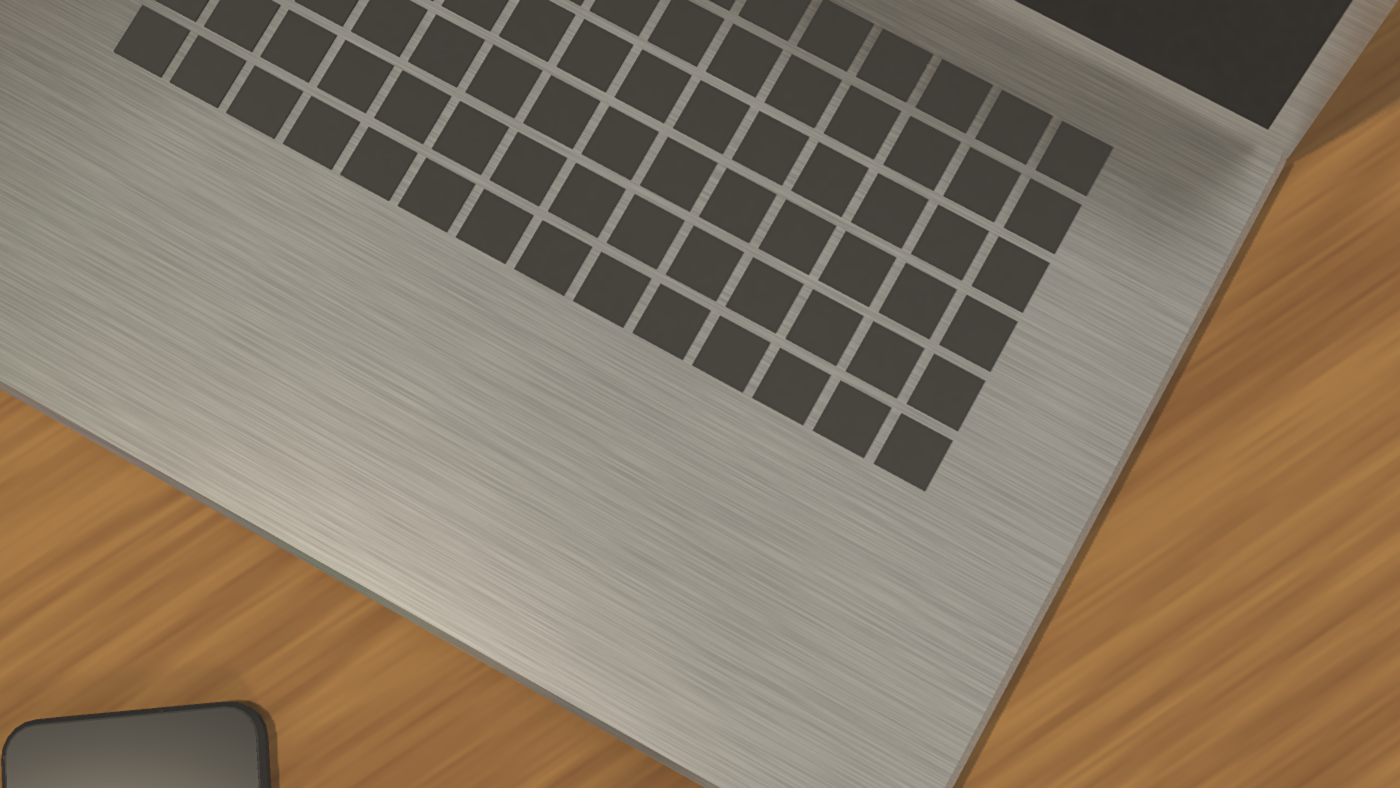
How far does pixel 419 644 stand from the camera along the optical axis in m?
0.649

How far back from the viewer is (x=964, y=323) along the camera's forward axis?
64.7 cm

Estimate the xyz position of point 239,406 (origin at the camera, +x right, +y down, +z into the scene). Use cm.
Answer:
(-12.8, 0.3, 65.1)

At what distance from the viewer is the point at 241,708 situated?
0.640m

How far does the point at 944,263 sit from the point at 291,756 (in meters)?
0.226

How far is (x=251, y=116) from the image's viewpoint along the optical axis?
666mm

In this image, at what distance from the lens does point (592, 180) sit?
25.94 inches

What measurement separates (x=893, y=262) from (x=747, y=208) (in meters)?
0.044

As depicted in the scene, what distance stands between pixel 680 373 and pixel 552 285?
0.044 m

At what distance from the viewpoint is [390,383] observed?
651mm

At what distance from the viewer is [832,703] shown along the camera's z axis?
0.631 m

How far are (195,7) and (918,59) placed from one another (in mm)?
207

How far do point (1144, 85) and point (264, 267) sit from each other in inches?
9.95

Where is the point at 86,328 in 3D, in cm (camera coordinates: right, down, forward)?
(-17.2, -1.8, 65.7)

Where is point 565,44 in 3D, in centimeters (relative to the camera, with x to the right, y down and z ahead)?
(-3.8, -10.0, 66.8)

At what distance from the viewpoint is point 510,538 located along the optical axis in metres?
0.642

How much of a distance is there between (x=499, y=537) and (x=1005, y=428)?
14.2 centimetres

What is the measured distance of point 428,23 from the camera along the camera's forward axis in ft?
2.199
